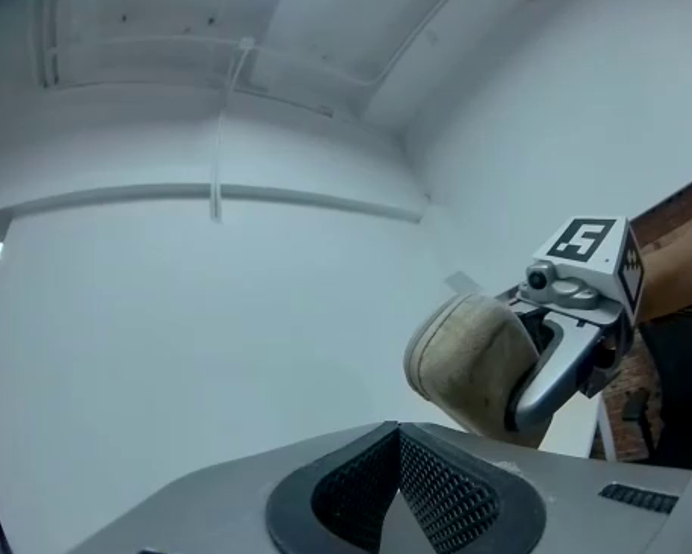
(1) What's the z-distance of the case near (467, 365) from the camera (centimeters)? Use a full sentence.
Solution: The case near (467, 365) lies at roughly 9.5 centimeters from the camera.
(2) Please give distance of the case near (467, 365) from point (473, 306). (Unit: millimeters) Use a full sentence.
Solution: The direct distance between the case near (467, 365) and point (473, 306) works out to 32 millimeters.
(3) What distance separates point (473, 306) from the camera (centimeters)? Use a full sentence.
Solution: Along the camera's viewing axis, point (473, 306) is 10.9 centimeters out.
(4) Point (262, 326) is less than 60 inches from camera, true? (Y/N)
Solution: Y
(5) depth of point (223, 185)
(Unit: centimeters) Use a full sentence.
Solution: From the viewpoint of this photo, point (223, 185) is 108.5 centimeters away.
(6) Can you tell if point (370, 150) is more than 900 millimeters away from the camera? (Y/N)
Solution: Y
